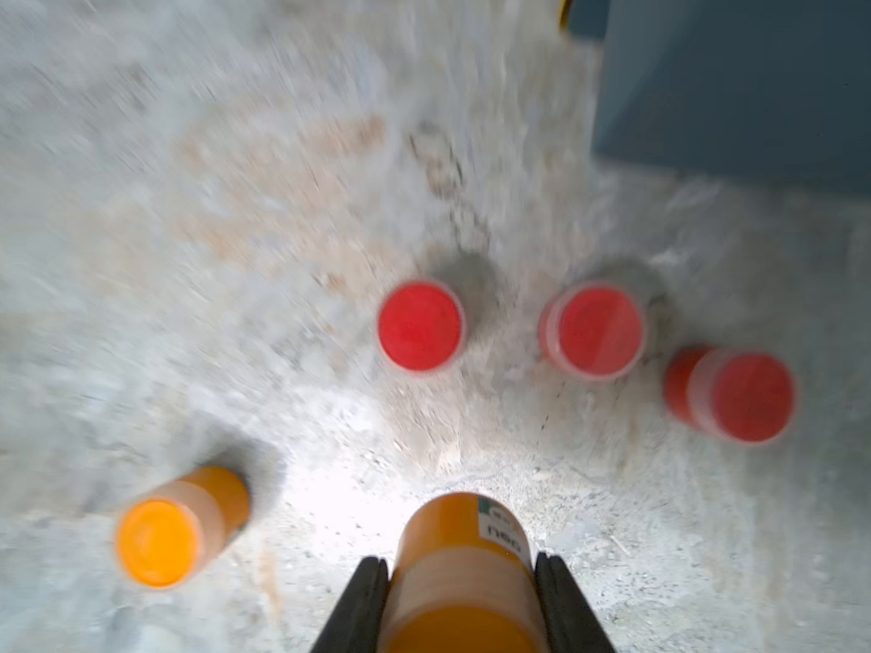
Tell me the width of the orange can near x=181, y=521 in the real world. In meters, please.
My estimate is 0.031 m.
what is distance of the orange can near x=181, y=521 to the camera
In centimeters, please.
Close to 14.8 cm.
